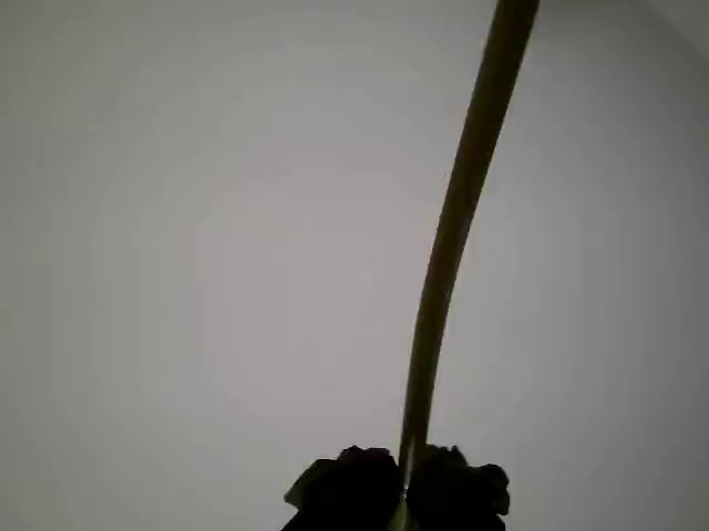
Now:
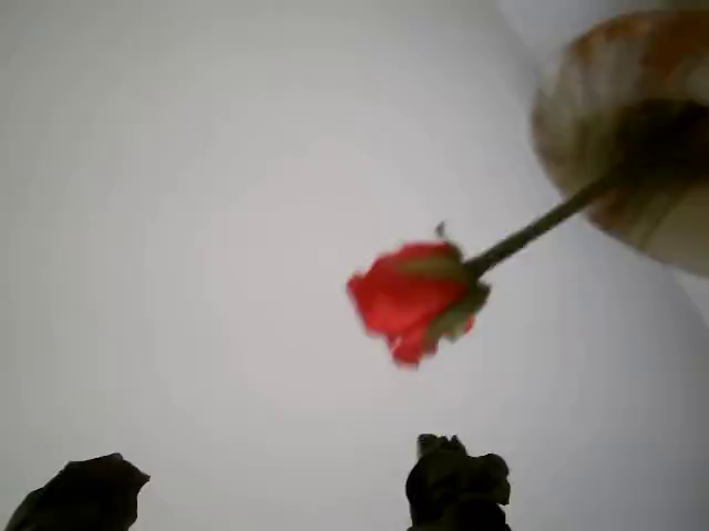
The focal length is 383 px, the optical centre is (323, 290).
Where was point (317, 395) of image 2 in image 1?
[327, 344]
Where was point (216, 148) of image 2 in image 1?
[92, 101]
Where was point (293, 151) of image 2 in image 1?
[183, 64]
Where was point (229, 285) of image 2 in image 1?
[181, 260]
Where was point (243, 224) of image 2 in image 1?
[164, 182]
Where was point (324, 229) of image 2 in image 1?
[261, 151]
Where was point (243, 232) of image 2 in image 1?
[168, 193]
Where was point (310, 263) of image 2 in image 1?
[262, 200]
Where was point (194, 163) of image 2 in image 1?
[75, 130]
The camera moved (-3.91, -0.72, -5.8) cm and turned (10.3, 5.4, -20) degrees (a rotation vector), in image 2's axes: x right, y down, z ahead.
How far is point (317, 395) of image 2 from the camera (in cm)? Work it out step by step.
Match in image 1: (327, 344)
Lens distortion: small
Without the rotation = (327, 344) rotated by (-10.3, -5.4, 20) degrees = (259, 408)
Parallax in x = 259 - 317 = -58 px
Pixels from centre = 259 - 323 = -64 px
Depth = (focal length · move right - pixels from centre · move ahead) / parallax = (383 · (-3.91) - (-64) · (-5.8)) / (-58) = (-1497.53 - 371.2) / (-58) = -1868.73 / (-58) = 32.2 cm
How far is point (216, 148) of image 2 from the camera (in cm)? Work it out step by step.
Match in image 1: (92, 101)
Lens distortion: small
Without the rotation = (92, 101) rotated by (-10.3, -5.4, 20) degrees = (130, 103)
Parallax in x = 130 - 216 = -86 px
Pixels from centre = 130 - 323 = -193 px
Depth = (focal length · move right - pixels from centre · move ahead) / parallax = (383 · (-3.91) - (-193) · (-5.8)) / (-86) = (-1497.53 - 1119.4) / (-86) = -2616.93 / (-86) = 30.4 cm
